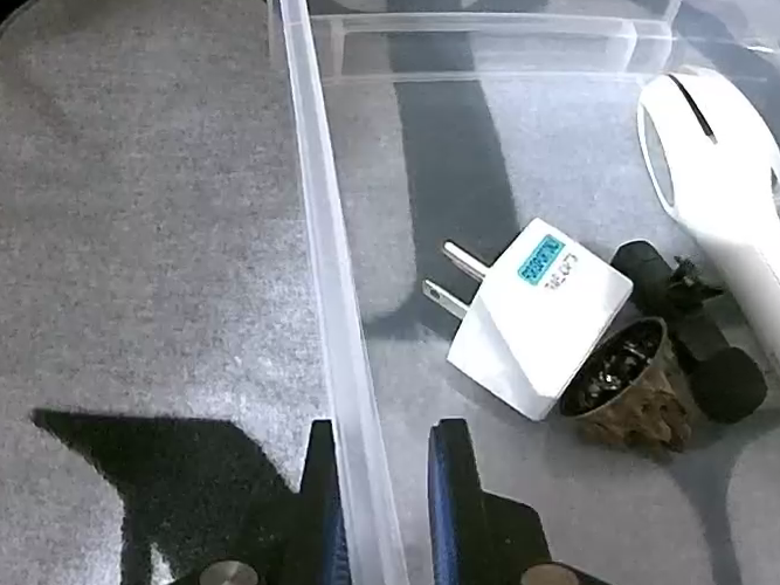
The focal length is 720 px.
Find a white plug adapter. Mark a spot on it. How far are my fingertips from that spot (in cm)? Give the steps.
Where the fingertips would meet: at (396, 449), depth ~ 13.1 cm
White plug adapter: at (545, 321), depth ~ 15.3 cm
Forward = object depth - fingertip depth = 15.3 - 13.1 = 2.2 cm
Right of the fingertips ~ 3.2 cm
Down from the fingertips ~ -2.2 cm
Straight-line distance = sqrt(forward**2 + right**2 + down**2) = sqrt(2.2**2 + 3.2**2 + (-2.2)**2) = 4.5 cm
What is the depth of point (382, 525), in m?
0.09
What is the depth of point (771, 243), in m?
0.18
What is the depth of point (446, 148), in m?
0.24
